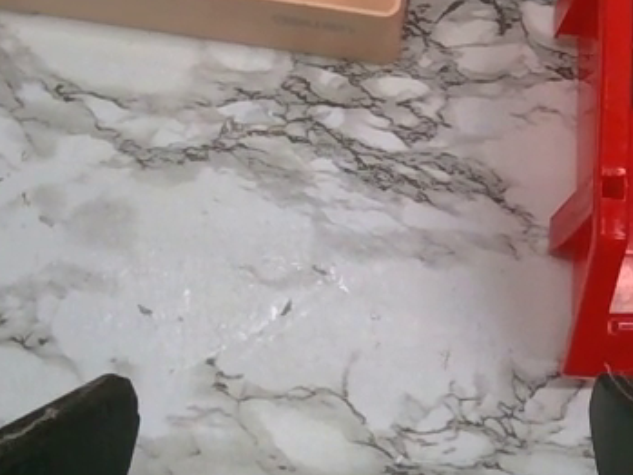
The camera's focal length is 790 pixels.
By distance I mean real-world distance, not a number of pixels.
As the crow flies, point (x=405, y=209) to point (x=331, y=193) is 3 cm.
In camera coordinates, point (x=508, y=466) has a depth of 29 cm.
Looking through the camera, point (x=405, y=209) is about 31 cm away.
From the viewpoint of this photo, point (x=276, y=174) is 32 cm away.
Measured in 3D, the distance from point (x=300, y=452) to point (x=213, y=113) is 14 cm.
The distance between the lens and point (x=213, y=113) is 33 cm.
